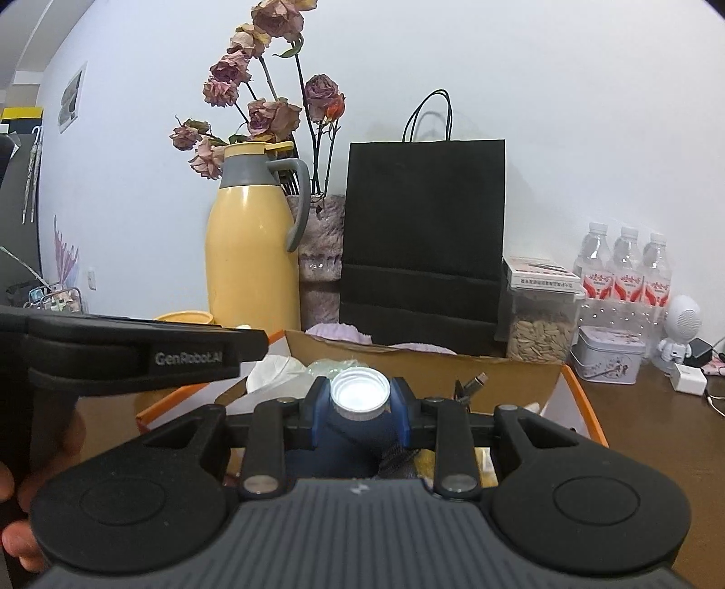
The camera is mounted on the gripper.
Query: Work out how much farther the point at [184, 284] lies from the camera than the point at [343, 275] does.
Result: The point at [184, 284] is farther by 332 millimetres.
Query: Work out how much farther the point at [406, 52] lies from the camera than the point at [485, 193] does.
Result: The point at [406, 52] is farther by 84 millimetres.
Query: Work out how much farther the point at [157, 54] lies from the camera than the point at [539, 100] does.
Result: The point at [157, 54] is farther by 314 millimetres.
